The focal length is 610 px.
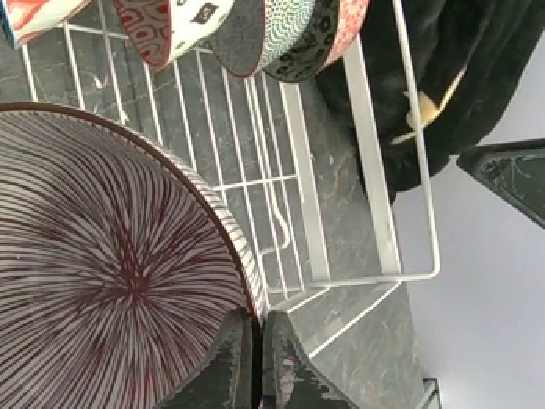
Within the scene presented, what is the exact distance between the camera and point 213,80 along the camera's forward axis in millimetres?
467

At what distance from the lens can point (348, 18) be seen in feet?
1.166

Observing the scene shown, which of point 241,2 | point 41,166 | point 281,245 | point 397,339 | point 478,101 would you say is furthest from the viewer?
point 397,339

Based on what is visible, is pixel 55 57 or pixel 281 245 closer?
pixel 55 57

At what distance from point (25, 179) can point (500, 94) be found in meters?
0.562

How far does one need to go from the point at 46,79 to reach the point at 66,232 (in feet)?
0.565

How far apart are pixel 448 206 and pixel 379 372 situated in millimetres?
255

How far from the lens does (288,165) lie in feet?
1.831

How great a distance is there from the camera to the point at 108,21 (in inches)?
14.69

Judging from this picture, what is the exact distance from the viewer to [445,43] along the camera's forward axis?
56.5 cm

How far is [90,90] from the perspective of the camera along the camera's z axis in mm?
349

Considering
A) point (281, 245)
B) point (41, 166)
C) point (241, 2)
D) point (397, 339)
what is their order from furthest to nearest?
point (397, 339) > point (281, 245) > point (241, 2) > point (41, 166)

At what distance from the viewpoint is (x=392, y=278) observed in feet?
1.415

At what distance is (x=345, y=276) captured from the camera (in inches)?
24.89

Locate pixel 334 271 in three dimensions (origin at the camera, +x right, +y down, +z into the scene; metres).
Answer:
(0.061, 0.068, 0.608)

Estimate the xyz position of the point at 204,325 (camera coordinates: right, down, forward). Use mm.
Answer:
(-19, 34, 169)

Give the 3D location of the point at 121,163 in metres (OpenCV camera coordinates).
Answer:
(-0.040, -0.010, 0.161)

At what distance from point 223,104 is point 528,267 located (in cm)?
49.8

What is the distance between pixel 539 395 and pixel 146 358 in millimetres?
753

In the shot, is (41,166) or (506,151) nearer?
(41,166)

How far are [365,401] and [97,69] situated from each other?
1.444ft

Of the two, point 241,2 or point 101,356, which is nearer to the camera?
point 101,356

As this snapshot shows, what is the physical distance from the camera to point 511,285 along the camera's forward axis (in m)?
0.787
